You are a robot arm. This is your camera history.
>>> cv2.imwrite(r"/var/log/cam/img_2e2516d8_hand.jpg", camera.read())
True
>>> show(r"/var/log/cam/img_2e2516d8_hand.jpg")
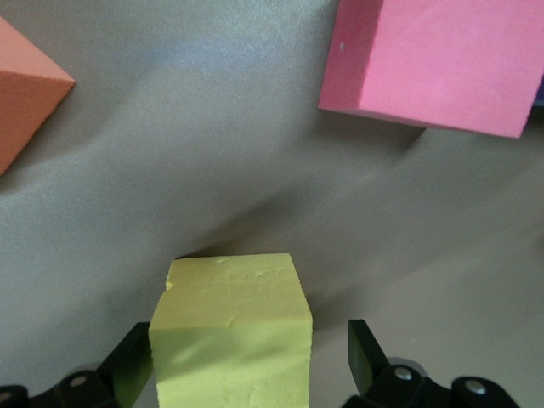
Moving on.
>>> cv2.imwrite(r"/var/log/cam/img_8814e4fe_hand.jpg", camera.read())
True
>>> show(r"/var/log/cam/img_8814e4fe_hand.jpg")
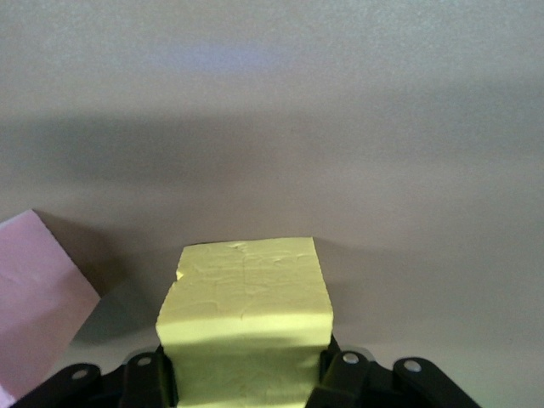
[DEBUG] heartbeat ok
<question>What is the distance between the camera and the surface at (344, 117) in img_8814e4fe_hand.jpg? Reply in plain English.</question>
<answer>It's roughly 14.0cm from the lens.</answer>
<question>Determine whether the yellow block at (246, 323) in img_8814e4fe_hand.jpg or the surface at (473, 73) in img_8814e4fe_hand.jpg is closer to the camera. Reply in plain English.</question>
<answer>The yellow block at (246, 323) in img_8814e4fe_hand.jpg is the nearer one.</answer>
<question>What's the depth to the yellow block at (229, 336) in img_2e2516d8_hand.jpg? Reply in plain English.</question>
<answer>It's 11.9cm away.</answer>
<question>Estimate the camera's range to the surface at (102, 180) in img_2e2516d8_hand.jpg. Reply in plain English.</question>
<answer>Roughly 15.8cm.</answer>
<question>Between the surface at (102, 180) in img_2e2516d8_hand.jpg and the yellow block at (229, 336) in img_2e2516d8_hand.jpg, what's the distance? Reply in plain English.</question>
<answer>I get 9.8cm.</answer>
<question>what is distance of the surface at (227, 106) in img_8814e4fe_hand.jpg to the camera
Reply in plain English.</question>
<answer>Depth: 13.9cm.</answer>
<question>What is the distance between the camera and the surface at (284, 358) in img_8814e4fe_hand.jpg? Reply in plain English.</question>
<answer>11.4cm from the camera.</answer>
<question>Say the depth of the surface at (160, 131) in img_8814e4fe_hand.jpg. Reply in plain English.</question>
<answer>About 14.4cm from the camera.</answer>
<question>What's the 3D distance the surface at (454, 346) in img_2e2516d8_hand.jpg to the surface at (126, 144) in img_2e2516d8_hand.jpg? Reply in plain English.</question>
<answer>It comes to 22.8cm.</answer>
